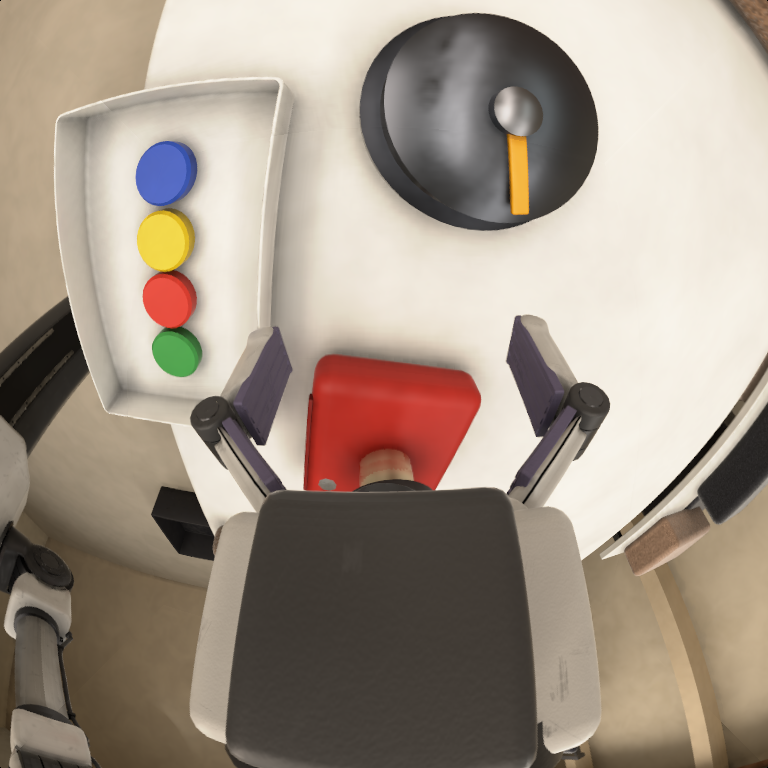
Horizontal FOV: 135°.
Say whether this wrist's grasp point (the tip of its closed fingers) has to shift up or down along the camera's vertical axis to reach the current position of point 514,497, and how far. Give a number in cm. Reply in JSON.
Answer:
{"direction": "down", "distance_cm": 4.7}

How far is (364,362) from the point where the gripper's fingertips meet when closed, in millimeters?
196

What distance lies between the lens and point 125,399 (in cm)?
32.6

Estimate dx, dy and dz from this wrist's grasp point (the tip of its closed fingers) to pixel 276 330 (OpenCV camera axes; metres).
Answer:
(-0.049, -0.004, -0.008)

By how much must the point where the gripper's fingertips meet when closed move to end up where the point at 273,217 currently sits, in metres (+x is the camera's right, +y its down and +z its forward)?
(-0.097, -0.120, 0.101)

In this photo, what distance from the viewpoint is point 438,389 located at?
323 millimetres

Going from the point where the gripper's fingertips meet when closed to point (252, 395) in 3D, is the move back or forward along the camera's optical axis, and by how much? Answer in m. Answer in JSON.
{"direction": "back", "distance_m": 0.030}

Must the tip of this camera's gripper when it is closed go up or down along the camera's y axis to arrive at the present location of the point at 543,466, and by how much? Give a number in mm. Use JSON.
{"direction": "down", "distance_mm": 39}

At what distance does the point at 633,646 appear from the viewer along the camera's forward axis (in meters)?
1.841

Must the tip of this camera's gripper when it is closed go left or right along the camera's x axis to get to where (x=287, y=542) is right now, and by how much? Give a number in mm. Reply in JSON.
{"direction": "left", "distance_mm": 16}

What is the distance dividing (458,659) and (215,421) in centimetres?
9.3

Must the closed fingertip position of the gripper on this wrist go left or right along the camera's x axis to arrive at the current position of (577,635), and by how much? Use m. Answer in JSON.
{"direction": "right", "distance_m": 0.026}

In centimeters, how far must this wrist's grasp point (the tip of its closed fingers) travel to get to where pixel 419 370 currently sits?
20.6

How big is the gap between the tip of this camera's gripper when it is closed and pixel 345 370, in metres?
0.182

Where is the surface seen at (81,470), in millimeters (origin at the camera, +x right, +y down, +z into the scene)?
(-2450, 701, 1773)

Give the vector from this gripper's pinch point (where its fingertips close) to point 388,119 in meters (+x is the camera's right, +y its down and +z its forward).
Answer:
(-0.003, -0.154, 0.029)

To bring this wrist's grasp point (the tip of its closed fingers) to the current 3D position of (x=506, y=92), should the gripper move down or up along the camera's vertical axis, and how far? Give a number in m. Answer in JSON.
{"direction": "up", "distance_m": 0.164}

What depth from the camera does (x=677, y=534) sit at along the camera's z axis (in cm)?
117.0

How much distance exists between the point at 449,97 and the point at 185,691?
16.623 feet

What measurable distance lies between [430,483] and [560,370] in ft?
1.110
